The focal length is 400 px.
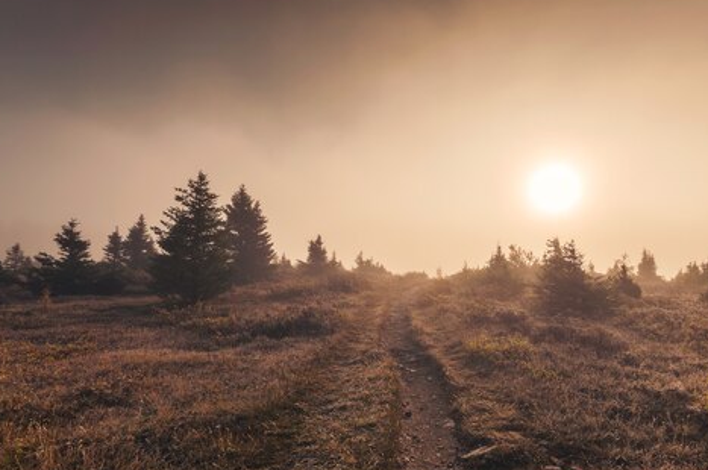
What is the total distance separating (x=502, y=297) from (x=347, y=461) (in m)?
28.3

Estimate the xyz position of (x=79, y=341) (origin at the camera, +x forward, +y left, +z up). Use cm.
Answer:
(2146, 1332, -537)

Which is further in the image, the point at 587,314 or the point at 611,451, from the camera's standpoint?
the point at 587,314

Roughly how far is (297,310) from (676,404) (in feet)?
69.1

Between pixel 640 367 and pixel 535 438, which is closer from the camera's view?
pixel 535 438

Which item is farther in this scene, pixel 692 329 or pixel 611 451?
pixel 692 329

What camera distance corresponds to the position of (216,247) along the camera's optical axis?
33030mm

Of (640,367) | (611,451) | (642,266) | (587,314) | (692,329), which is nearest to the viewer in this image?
(611,451)

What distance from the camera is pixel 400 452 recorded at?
9.31m

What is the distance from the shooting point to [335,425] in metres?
10.5

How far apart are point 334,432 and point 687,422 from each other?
363 inches

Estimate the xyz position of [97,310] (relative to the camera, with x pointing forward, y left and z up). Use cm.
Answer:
(3044, 1767, -540)

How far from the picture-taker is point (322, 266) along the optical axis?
59.3m

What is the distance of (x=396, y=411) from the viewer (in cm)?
1139

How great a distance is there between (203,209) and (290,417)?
80.0 ft

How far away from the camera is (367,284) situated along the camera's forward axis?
4640cm

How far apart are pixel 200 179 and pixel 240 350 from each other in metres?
17.7

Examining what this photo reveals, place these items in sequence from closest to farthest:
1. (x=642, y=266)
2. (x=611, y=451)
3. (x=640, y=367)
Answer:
(x=611, y=451), (x=640, y=367), (x=642, y=266)

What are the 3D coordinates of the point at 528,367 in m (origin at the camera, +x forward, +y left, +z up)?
(14.38, -6.65, -5.08)

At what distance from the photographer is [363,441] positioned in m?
9.47

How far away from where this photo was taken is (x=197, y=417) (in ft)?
35.0

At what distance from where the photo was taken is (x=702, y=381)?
11.7 metres

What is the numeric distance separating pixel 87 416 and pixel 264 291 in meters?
26.8
